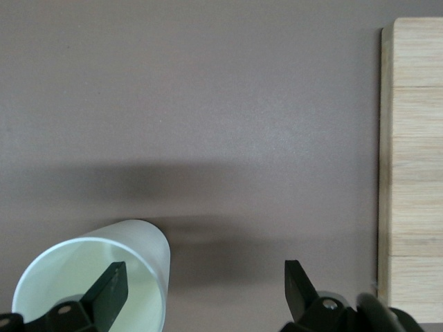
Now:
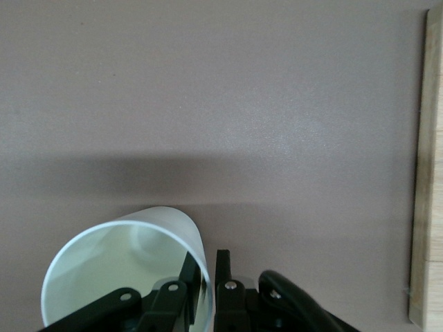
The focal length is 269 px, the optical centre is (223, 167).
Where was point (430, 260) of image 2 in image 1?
[393, 255]
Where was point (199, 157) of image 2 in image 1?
[179, 166]
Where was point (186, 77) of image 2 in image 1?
[165, 93]
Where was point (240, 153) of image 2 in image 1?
[217, 162]
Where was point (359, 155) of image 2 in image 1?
[326, 161]
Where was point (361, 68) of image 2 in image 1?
[325, 81]
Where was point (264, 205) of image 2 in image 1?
[240, 209]
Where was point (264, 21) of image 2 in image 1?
[235, 41]
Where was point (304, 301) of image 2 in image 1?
on the gripper
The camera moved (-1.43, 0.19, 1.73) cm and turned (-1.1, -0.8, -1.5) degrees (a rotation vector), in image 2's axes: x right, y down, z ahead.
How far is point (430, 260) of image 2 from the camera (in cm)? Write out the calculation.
Same point in image 1: (393, 255)
Lens distortion: small
Without the rotation = (393, 255) rotated by (1.1, 0.8, 1.5) degrees = (395, 255)
Parallax in x = 395 - 430 = -35 px
Pixels from centre = 395 - 223 = 172 px
Depth = (focal length × move right - pixels from centre × move ahead) / parallax = (269 × (-1.43) - 172 × 1.73) / (-35) = (-384.67 - 297.56) / (-35) = -682.23 / (-35) = 19.5 cm
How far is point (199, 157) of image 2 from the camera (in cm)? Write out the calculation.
Same point in image 1: (179, 166)
Lens distortion: small
Without the rotation = (179, 166) rotated by (1.1, 0.8, 1.5) degrees = (183, 160)
Parallax in x = 183 - 199 = -16 px
Pixels from centre = 183 - 223 = -40 px
Depth = (focal length × move right - pixels from centre × move ahead) / parallax = (269 × (-1.43) - (-40) × 1.73) / (-16) = (-384.67 - (-69.2)) / (-16) = -315.47 / (-16) = 19.7 cm
